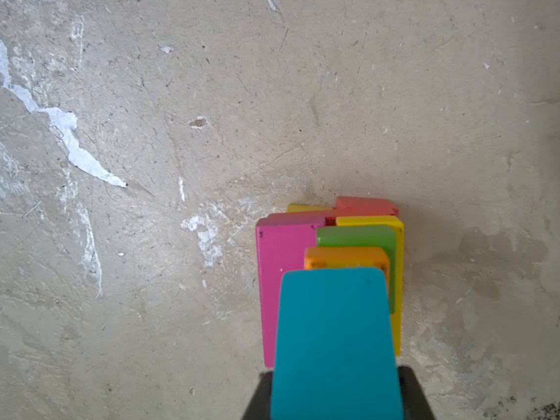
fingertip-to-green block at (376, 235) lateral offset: right by 0.021 m
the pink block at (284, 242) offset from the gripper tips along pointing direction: 0.054 m
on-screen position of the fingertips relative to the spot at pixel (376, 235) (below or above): below
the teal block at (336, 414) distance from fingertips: 0.023 m
